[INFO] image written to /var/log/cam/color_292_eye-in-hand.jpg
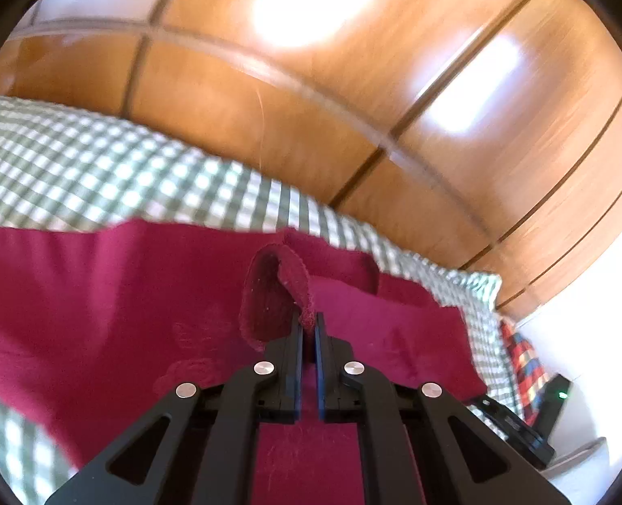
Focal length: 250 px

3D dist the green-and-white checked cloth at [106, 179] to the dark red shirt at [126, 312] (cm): 14.9
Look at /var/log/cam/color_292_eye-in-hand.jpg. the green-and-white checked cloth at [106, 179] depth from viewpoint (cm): 17.5
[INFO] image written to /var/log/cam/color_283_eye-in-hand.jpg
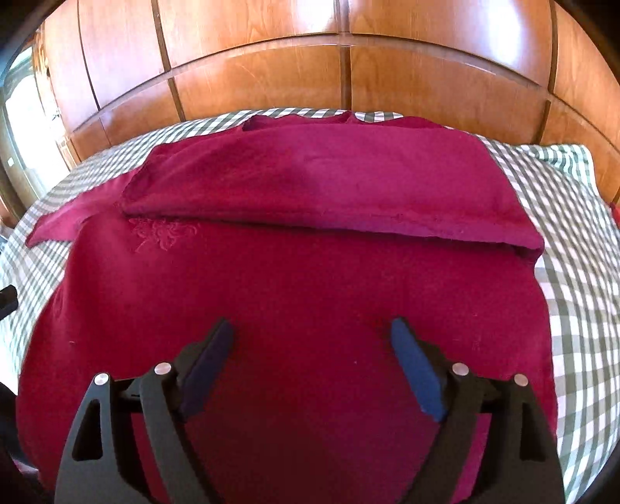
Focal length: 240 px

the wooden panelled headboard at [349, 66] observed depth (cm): 27.4
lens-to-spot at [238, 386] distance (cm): 8.6
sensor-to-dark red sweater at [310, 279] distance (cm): 11.5
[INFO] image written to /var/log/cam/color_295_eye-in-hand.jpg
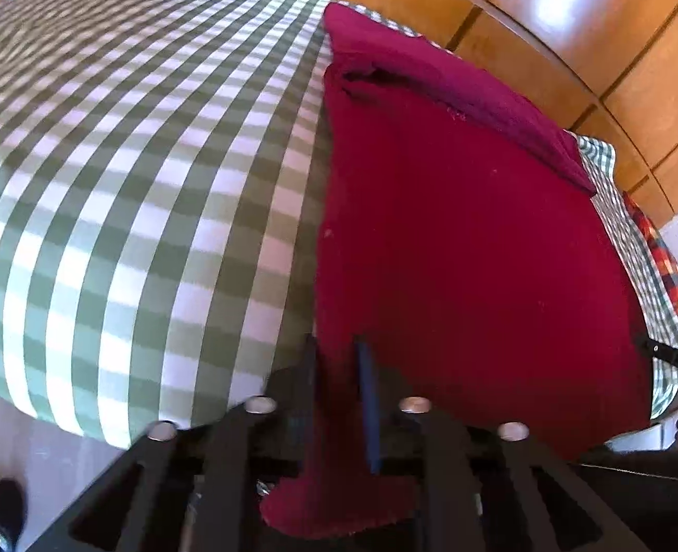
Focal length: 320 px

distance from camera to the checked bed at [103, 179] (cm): 11.6
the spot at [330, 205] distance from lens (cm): 15.5
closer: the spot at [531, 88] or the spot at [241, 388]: spot at [241, 388]
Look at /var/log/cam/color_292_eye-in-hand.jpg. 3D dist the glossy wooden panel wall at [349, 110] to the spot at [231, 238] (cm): 23.5
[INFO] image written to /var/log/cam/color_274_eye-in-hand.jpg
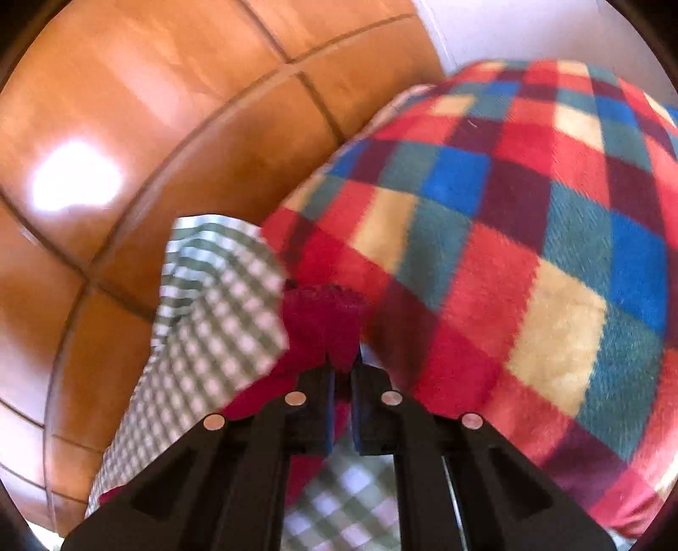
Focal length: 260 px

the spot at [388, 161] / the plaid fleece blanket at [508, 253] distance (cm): 10.9
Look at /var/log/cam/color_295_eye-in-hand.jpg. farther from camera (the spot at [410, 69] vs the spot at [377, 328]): spot at [410, 69]
